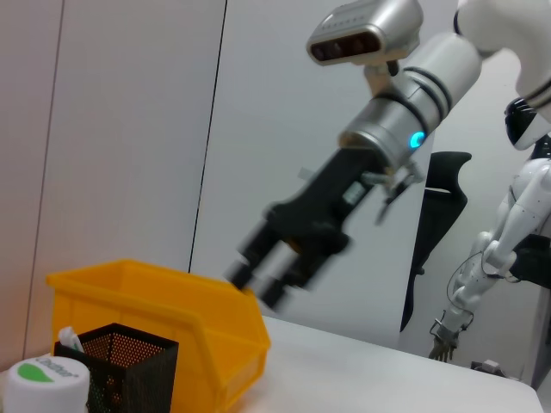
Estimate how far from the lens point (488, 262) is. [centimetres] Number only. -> 186.4
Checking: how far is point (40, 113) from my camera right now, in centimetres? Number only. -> 57.1
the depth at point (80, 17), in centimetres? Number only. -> 60.2
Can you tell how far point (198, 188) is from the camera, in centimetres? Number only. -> 96.1
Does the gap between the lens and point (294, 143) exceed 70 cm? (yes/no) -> Yes.
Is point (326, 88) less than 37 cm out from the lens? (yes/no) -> No.
